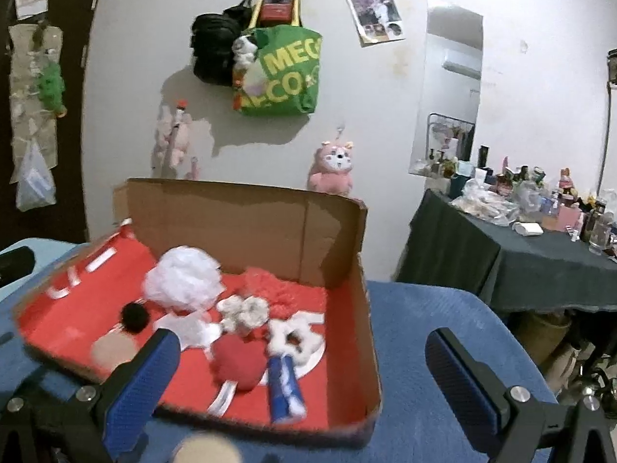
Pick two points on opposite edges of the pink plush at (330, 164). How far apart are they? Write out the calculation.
Physical size ~ 16.5 cm
Edge pixels: (314, 162), (352, 168)
Size in pixels = sqrt((352 - 314)**2 + (168 - 162)**2) = 38 px
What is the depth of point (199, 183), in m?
0.393
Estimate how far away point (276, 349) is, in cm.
29.0
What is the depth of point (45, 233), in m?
1.122
